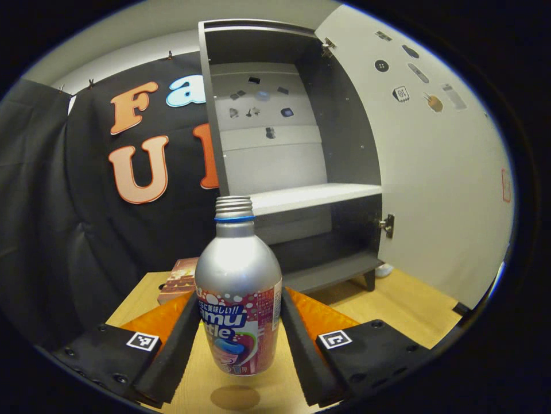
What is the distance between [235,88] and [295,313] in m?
0.729

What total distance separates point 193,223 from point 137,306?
1.488ft

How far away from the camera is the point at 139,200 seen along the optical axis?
25.32 inches

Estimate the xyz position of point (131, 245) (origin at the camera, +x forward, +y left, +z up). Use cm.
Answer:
(65.5, 66.3, -20.8)

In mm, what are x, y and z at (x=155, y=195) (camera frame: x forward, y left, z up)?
(660, 499, 60)

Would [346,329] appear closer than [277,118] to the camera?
Yes

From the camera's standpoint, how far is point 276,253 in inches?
21.03

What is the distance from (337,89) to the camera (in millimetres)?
436

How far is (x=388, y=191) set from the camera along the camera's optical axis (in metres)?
0.370

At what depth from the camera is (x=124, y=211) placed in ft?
2.068

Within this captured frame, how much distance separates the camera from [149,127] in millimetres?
615

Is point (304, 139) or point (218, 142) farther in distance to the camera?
point (304, 139)

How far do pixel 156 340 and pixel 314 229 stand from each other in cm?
62.3

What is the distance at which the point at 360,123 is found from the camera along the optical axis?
16.30 inches

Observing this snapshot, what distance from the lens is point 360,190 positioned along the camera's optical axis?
1.203 ft

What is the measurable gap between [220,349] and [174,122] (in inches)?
34.30

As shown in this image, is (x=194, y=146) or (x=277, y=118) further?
(x=194, y=146)

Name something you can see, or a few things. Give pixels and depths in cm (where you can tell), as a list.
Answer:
- bottle (237, 299): 9.4 cm
- wooden table (406, 304)
